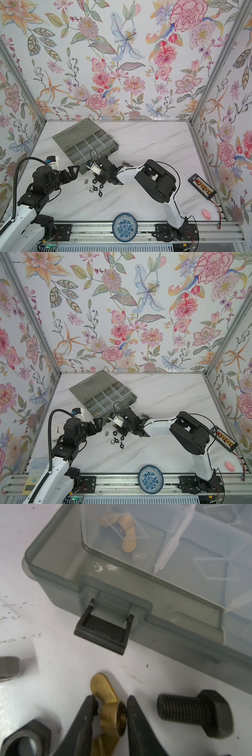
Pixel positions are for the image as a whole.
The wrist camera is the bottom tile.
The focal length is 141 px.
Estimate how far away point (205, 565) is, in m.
0.10
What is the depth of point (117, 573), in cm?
13.3
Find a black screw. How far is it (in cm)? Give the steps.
Location: (197, 713)
Opposite edges: (191, 724), (205, 689)
Span in pixels = sqrt((205 - 191)**2 + (724 - 689)**2) = 38 px
True span ~ 2.4 cm
Distance from the camera = focal length * true span / span in pixels = 141 * 2.4 / 38 = 8.9 cm
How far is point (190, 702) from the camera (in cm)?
9.4
